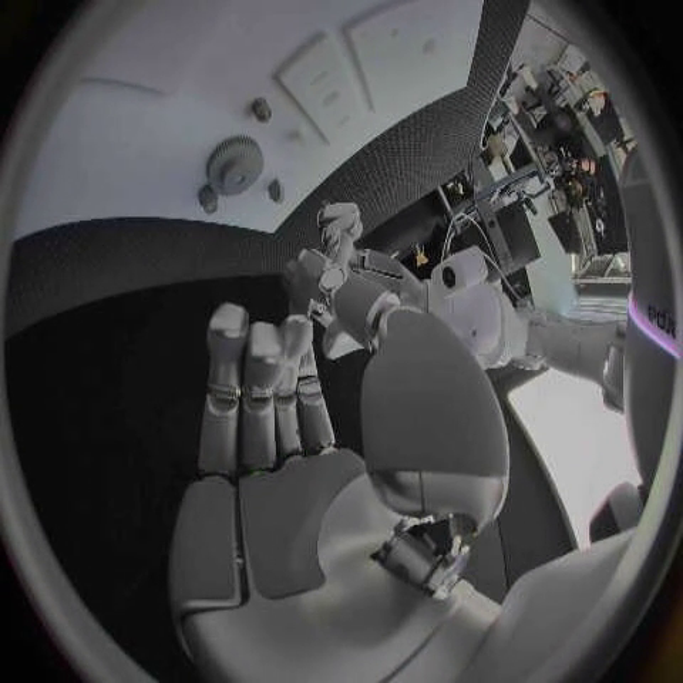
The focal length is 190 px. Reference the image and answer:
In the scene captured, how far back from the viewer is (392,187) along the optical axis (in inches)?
15.55

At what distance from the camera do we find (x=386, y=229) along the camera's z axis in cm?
132.0

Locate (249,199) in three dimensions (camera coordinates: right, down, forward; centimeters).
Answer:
(-11.5, -15.1, 21.6)

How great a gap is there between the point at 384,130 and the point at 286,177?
0.15 metres

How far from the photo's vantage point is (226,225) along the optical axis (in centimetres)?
23.5

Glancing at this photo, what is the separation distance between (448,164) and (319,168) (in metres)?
0.40

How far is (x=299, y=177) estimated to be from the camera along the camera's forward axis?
0.23 meters

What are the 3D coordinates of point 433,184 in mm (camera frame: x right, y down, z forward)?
(299, -384, 470)

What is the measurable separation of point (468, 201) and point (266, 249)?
44.32 inches

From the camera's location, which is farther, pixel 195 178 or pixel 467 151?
pixel 467 151

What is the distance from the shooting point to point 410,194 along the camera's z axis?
483mm

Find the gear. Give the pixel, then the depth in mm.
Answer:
(234, 162), 138 mm

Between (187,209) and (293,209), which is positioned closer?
(187,209)

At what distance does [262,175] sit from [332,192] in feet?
0.52

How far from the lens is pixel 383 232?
133.5 centimetres

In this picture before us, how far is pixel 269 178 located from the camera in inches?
8.00

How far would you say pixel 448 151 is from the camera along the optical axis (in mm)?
318

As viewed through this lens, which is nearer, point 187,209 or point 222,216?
point 187,209
